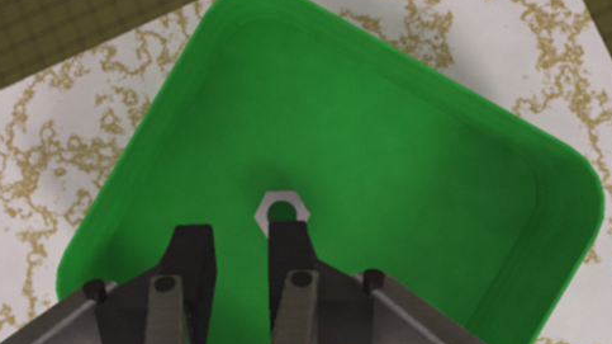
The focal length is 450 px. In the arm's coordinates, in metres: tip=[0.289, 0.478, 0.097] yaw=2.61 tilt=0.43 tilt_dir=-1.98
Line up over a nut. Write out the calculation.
Nut: at (280, 196)
Spot straight below the gripper: (279, 189)
Offset right in the picture ≈ 0.002 m
Offset up in the picture ≈ -0.003 m
Picture right, in the arm's axes = (cos(yaw), sin(yaw)) = (cos(2.61), sin(2.61)) = (-0.862, 0.507)
Picture up, in the arm's axes = (-sin(yaw), cos(yaw)) = (-0.507, -0.862)
Move = offset right · picture right + offset up · picture up = 0.002 · (-0.862, 0.507) + (-0.003) · (-0.507, -0.862) = (0.000, 0.004) m
New position = tip + move = (0.289, 0.478) + (0.000, 0.004) = (0.289, 0.482) m
Distance to move = √(0.000² + 0.004²) = 0.004 m
Lined up already (within 0.02 m)? 0.004 < 0.02, so yes
